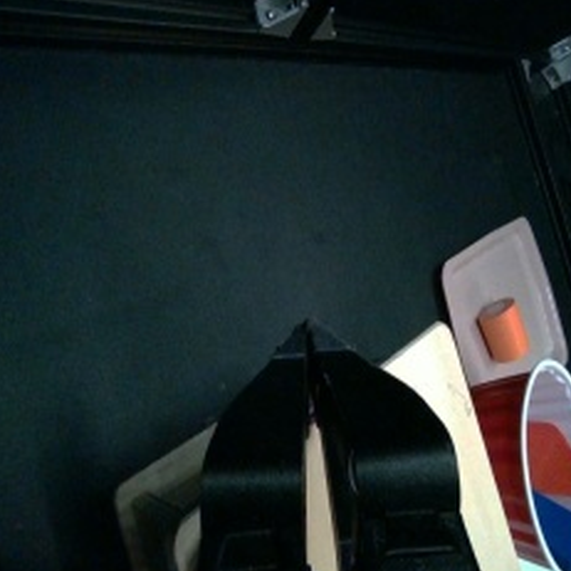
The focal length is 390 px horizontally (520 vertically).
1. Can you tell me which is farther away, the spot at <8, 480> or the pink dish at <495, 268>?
the pink dish at <495, 268>
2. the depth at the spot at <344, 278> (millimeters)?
about 290 millimeters
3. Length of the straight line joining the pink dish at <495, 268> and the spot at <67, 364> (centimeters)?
about 39.0 centimeters
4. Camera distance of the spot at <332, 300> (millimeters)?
about 281 millimeters
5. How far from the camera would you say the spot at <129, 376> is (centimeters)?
about 20.5 centimeters
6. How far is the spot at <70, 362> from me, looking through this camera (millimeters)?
about 192 millimeters
